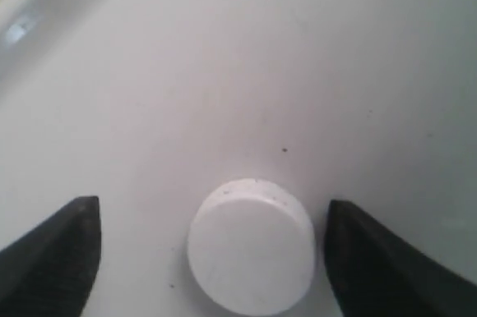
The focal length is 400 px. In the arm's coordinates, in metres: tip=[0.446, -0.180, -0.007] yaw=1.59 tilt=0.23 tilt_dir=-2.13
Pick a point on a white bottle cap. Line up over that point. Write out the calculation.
White bottle cap: pixel (250, 248)
Spot straight below the gripper: (223, 217)
Error right in the image ≈ 0.009 m
Error up in the image ≈ -0.009 m
Image right, in the arm's axes = (cos(yaw), sin(yaw)) = (cos(1.59), sin(1.59)) = (-0.019, 1.000)
Image up, in the arm's axes = (-sin(yaw), cos(yaw)) = (-1.000, -0.019)
Move = error right × image right + error up × image up = 0.009 × (-0.019, 1.000) + (-0.009) × (-1.000, -0.019) = (0.009, 0.009) m
New position = tip + move = (0.446, -0.180) + (0.009, 0.009) = (0.455, -0.171) m
Distance to move = √(0.009² + 0.009²) = 0.013 m
Lined up to begin with (within 0.02 m)? 0.013 < 0.02, so yes
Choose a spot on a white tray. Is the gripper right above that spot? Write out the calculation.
White tray: pixel (200, 65)
Spot straight below the gripper: (223, 217)
Error right in the image ≈ -0.011 m
Error up in the image ≈ 0.046 m
Image right, in the arm's axes = (cos(yaw), sin(yaw)) = (cos(1.59), sin(1.59)) = (-0.019, 1.000)
Image up, in the arm's axes = (-sin(yaw), cos(yaw)) = (-1.000, -0.019)
Move = error right × image right + error up × image up = -0.011 × (-0.019, 1.000) + 0.046 × (-1.000, -0.019) = (-0.046, -0.012) m
New position = tip + move = (0.446, -0.180) + (-0.046, -0.012) = (0.400, -0.192) m
Distance to move = √((-0.046)² + (-0.012)²) = 0.048 m
Lined up (within 0.02 m)? 0.048 ≥ 0.02, so no
